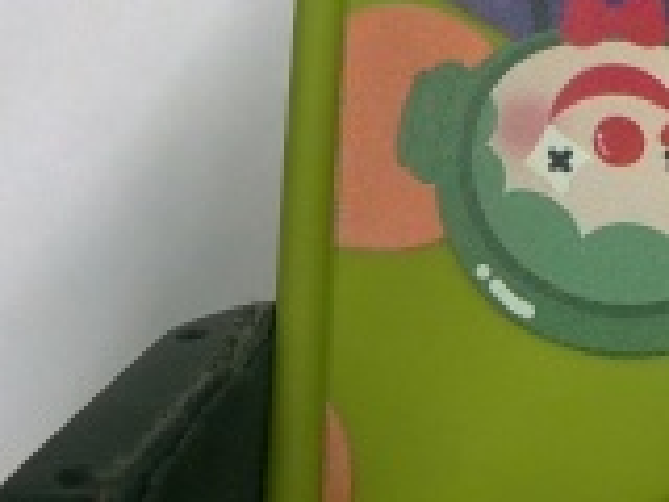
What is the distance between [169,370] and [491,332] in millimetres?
28

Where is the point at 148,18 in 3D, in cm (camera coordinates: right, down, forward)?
(-4.3, -5.6, 24.2)

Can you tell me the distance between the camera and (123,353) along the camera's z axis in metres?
0.208

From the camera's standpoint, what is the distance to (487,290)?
8.5 cm

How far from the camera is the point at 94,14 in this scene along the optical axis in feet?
0.800

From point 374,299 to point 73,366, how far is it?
5.38 inches

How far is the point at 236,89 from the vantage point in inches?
9.10

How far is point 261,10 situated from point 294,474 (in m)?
0.176

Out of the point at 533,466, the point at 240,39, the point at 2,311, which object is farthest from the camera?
the point at 240,39

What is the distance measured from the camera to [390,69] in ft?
0.308

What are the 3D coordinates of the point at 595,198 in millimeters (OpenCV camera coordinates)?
(25, -5, 85)

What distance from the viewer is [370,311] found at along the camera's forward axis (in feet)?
0.283

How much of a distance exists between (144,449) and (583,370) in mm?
38

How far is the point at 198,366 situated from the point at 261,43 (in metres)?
0.166

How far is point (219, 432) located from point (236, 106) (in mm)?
160

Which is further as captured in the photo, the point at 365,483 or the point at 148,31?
the point at 148,31

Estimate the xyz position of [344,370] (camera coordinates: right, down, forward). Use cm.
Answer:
(0.1, 1.1, 8.5)

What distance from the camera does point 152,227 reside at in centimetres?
21.9

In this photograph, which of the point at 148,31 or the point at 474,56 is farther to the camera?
the point at 148,31

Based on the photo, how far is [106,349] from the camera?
210mm

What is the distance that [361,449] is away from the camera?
83mm

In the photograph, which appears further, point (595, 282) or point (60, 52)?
point (60, 52)

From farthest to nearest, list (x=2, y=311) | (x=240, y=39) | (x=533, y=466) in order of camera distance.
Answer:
(x=240, y=39)
(x=2, y=311)
(x=533, y=466)
